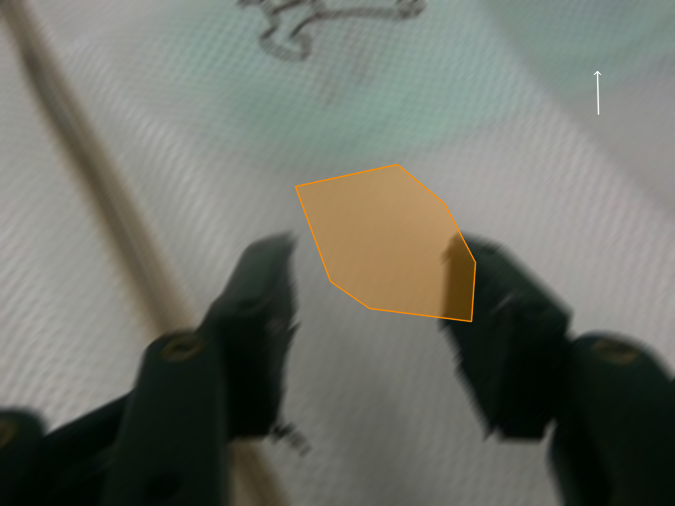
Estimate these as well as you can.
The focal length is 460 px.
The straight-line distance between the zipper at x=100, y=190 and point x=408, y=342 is 13 centimetres.
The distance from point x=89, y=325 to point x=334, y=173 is 10 centimetres.
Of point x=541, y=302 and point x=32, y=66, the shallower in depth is point x=541, y=302.
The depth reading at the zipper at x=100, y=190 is 17 centimetres.
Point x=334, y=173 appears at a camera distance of 18 centimetres.
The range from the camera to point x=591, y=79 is 22 centimetres.
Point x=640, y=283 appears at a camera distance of 17 centimetres.
